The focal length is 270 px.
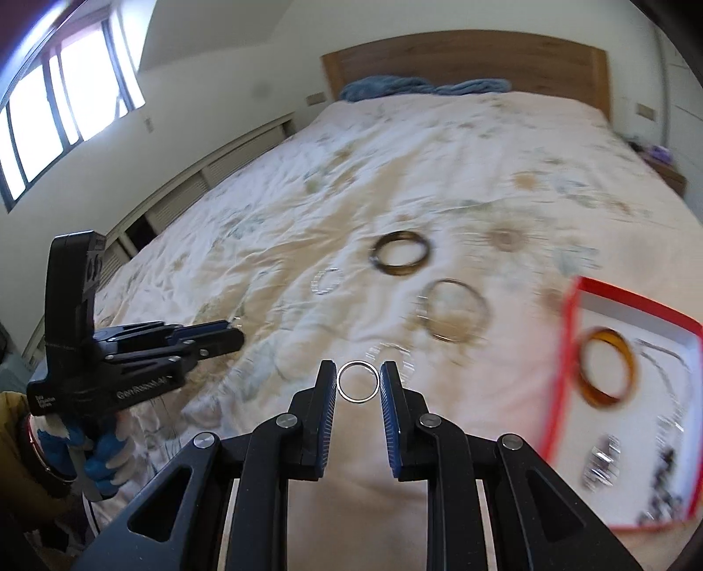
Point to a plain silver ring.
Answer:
[358,380]

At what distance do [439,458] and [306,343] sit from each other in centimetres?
22.8

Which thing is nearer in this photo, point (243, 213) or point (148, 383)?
point (148, 383)

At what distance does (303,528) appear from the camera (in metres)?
0.143

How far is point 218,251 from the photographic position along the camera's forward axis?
435mm

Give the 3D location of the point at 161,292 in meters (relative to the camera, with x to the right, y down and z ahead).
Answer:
(-0.378, -0.014, 0.420)

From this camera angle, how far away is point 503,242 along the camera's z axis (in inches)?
11.55

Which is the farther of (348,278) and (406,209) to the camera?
(406,209)

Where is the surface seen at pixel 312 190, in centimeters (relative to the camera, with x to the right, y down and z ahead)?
(-9.6, -23.0, 53.7)

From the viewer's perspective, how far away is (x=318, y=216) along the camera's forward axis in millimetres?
403

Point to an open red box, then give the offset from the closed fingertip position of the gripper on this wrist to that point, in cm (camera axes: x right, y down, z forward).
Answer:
(567,350), offset (16.6, 0.4, 3.7)

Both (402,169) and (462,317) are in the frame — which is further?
(402,169)

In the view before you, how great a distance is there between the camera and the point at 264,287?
0.341 metres

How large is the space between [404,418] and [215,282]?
0.380 m

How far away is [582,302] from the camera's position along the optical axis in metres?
0.197

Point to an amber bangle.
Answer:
[609, 369]

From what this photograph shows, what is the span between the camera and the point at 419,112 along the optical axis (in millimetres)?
907

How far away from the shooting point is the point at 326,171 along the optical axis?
602 mm

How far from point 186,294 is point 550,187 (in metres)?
0.644

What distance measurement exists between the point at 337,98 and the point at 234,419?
202.3cm
